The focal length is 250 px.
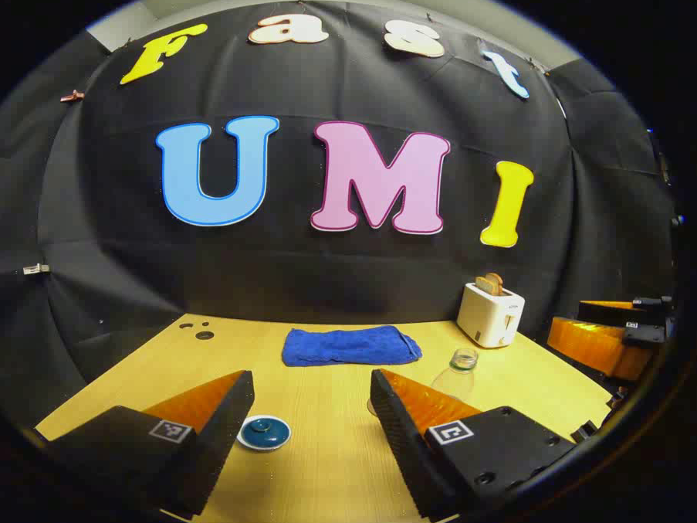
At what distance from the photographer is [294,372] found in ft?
1.595

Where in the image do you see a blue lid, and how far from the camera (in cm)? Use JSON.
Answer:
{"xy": [263, 432], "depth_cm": 25.0}

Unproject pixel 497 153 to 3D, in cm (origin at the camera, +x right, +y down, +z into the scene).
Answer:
(46.0, -35.6, 57.2)

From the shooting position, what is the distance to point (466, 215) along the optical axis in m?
0.633

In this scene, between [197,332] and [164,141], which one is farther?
[197,332]

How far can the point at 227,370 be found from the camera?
0.454 m

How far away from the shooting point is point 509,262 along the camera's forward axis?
70.5cm

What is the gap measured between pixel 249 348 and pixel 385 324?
0.416 metres

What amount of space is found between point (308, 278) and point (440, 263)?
0.380 metres

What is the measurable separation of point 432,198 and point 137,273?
0.911 m

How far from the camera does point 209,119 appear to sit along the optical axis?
0.447 m

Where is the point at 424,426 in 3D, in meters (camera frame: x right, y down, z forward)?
(0.036, 0.078, 0.079)

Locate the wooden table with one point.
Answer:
(323, 473)

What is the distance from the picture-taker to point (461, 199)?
613 millimetres

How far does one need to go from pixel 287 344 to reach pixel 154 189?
59.7cm

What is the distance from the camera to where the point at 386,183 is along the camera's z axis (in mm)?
571

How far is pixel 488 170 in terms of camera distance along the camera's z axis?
0.589 metres

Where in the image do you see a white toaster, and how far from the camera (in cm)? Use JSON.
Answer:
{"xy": [490, 313], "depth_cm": 56.7}

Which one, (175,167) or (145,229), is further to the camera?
(145,229)

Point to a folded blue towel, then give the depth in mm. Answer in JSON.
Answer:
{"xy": [352, 346], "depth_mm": 588}

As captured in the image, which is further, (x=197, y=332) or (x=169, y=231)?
(x=197, y=332)
